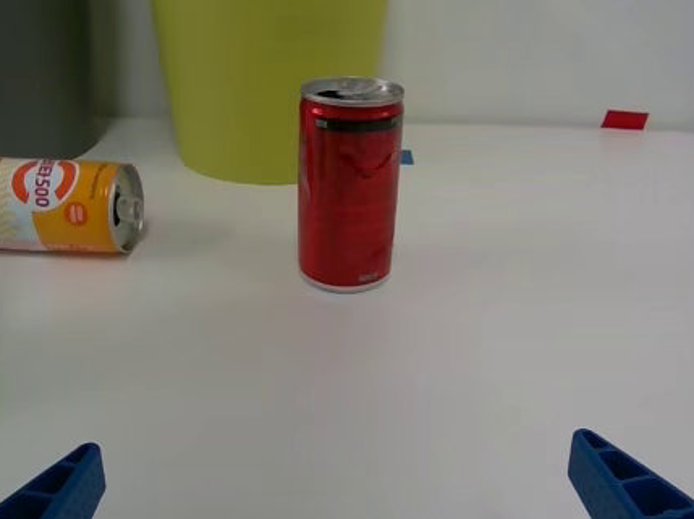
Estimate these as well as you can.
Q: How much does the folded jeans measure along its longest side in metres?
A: not in the image
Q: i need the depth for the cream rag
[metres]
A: cream rag not visible
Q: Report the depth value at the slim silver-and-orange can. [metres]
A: approx. 0.346 m
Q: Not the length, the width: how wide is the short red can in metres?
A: approx. 0.051 m
